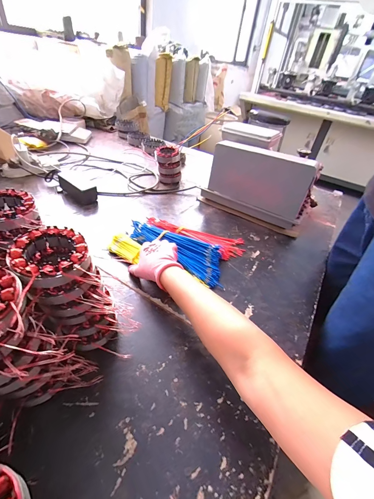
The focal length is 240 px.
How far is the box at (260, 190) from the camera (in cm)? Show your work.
Endpoints: (213, 155), (313, 186)
Actual span ≈ 32.4 cm
Span in the image = √((313 - 213)² + (186 - 155)²) = 105 px
Depth = focal length · actual span / span in the image = 240 · 32.4 / 105 = 74.1 cm
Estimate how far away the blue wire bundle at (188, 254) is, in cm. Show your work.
Endpoints: (132, 221), (220, 276)
Actual span ≈ 25.0 cm
Span in the image = √((220 - 132)² + (276 - 221)²) = 104 px
Depth = focal length · actual span / span in the image = 240 · 25.0 / 104 = 57.7 cm
